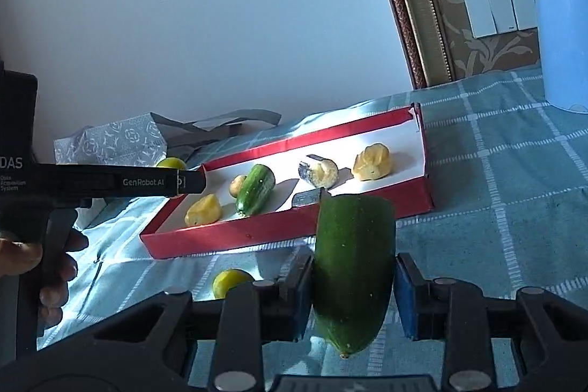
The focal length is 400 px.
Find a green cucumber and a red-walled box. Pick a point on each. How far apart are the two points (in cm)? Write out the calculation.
Green cucumber: pixel (355, 233), depth ≈ 12.8 cm
Red-walled box: pixel (397, 128), depth ≈ 49.4 cm
Difference across the image ≈ 8.7 cm
Depth difference = 49.4 - 12.8 = 36.6 cm
Distance = √(difference across the image² + depth difference²) = √(8.7² + 36.6²) = 37.6 cm
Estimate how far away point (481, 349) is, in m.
0.065
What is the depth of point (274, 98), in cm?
88.0
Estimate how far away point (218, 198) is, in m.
0.500
